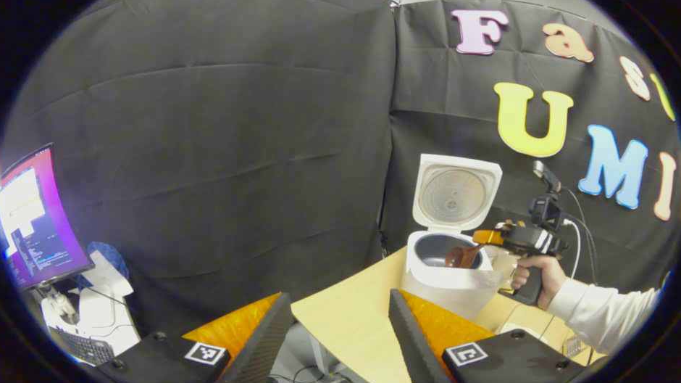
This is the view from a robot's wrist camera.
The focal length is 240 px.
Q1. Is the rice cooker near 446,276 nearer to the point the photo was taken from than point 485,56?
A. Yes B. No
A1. A

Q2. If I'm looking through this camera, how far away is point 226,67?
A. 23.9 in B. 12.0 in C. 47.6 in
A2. A

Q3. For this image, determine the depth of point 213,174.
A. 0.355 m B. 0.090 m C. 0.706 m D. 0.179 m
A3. C

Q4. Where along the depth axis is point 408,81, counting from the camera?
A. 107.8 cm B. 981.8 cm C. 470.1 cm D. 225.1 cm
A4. A

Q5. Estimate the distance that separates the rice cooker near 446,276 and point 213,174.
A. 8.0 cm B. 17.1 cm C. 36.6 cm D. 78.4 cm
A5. D

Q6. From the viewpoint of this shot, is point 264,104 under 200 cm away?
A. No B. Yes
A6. B

